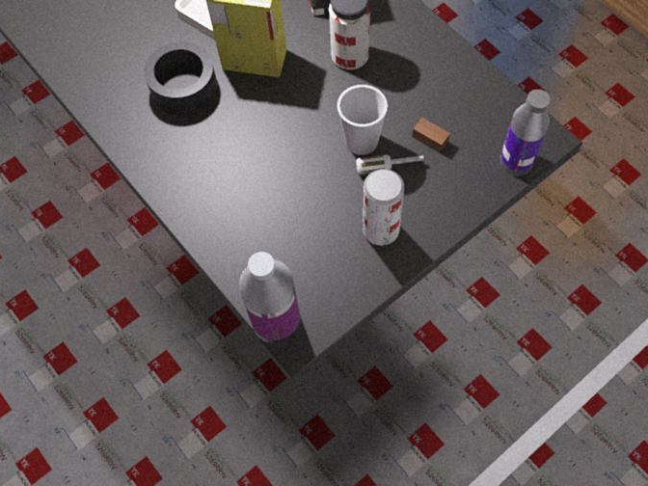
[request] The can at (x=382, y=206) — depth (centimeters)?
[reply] 103.0
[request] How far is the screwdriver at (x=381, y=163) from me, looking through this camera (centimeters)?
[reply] 117.3
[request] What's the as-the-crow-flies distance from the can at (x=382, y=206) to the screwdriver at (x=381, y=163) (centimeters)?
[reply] 16.0
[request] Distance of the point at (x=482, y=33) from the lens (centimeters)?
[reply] 230.1
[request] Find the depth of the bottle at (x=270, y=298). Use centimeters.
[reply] 95.3
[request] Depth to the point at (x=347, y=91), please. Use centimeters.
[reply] 114.4
